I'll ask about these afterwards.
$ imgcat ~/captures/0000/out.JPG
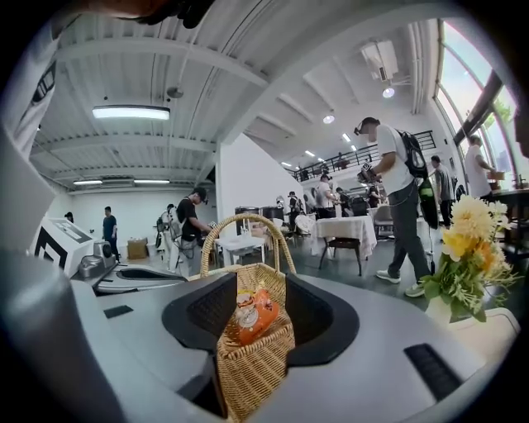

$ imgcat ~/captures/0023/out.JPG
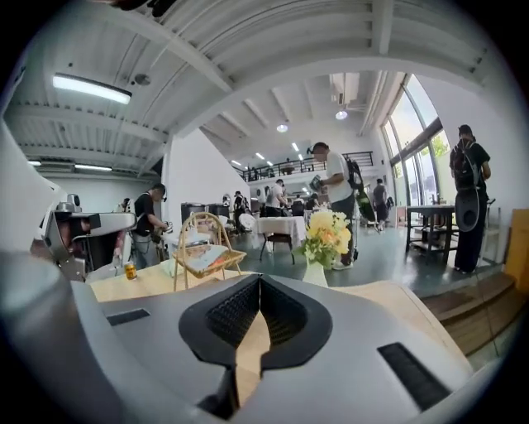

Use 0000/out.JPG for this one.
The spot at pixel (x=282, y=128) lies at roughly 556 cm from the camera.
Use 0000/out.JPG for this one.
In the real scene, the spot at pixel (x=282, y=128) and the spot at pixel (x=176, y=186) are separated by 555 cm, point to point.
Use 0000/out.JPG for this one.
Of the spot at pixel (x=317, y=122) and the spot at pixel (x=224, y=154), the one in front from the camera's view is the spot at pixel (x=224, y=154).
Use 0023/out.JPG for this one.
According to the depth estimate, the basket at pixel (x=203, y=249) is 32 cm from the camera.
